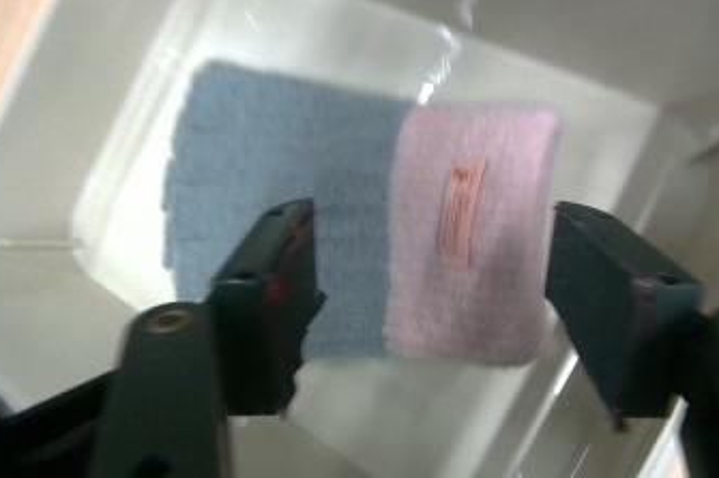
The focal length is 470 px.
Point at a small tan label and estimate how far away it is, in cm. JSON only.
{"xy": [462, 193], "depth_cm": 14.5}
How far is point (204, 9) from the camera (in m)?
0.226
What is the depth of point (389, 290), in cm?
16.1
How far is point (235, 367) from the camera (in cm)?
7.6
